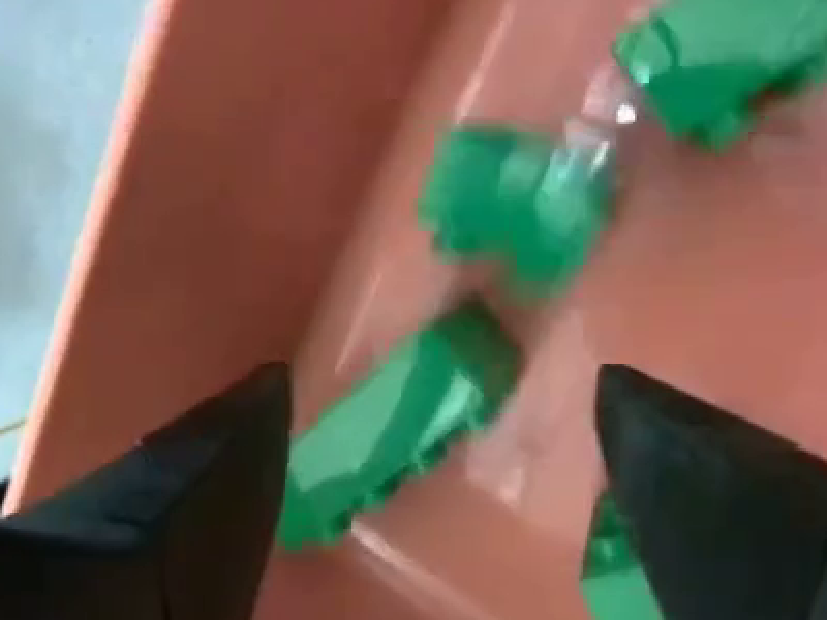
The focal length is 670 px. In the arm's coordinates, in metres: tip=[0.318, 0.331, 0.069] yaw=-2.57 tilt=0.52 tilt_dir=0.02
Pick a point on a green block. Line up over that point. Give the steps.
Green block: at (433, 393)
Going straight down, the gripper lands at: (498, 366)
Gap right in the picture: about -0.011 m
Gap up in the picture: about -0.005 m
Picture right, in the arm's axes = (cos(yaw), sin(yaw)) = (cos(-2.57), sin(-2.57)) = (-0.841, -0.541)
Picture up, in the arm's axes = (-sin(yaw), cos(yaw)) = (0.541, -0.841)
Move = gap right * picture right + gap up * picture up = -0.011 * (-0.841, -0.541) + (-0.005) * (0.541, -0.841) = (0.007, 0.010) m
Target = tip + move = (0.318, 0.331) + (0.007, 0.010) = (0.325, 0.341) m
Distance to move = sqrt(0.007^2 + 0.010^2) = 0.012 m
Lined up before moving (within 0.02 m)? 0.012 < 0.02, so yes
